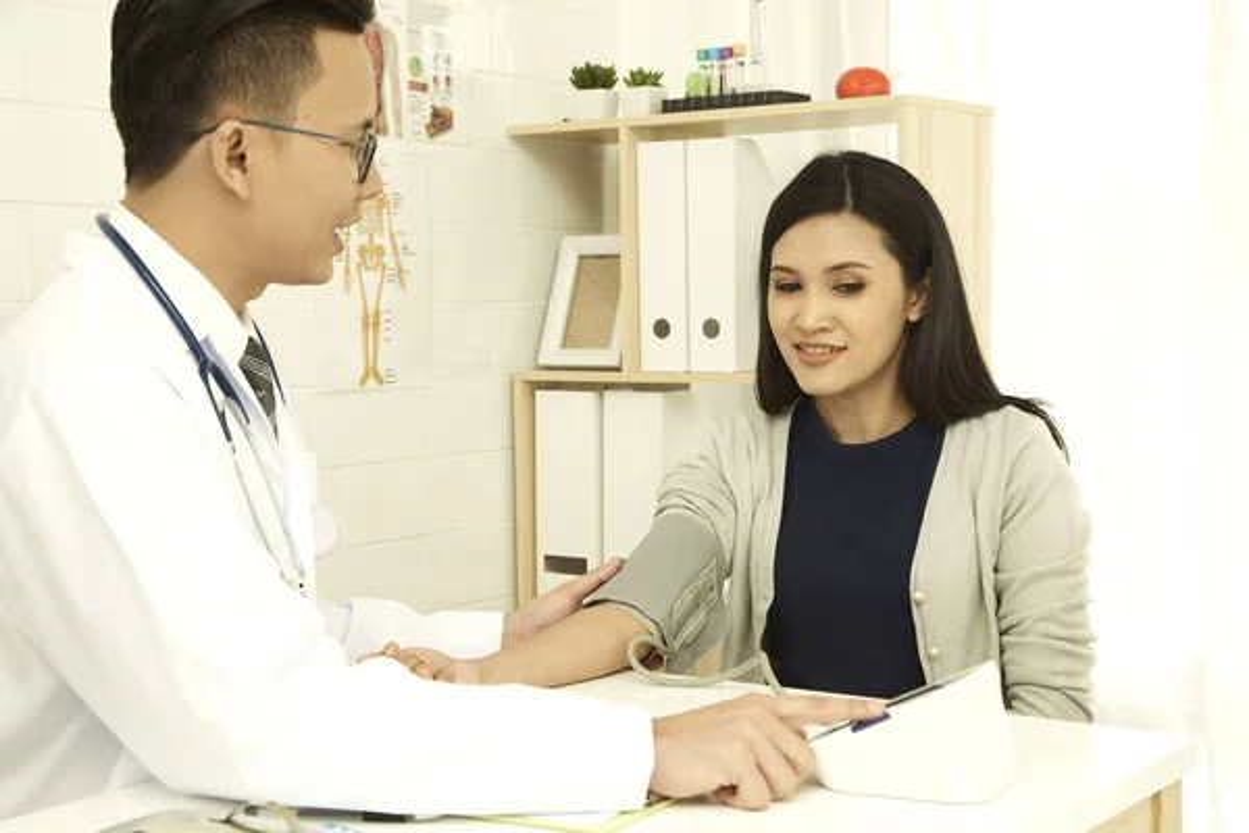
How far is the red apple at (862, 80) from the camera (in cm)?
329.7
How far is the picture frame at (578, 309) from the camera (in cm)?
380.3
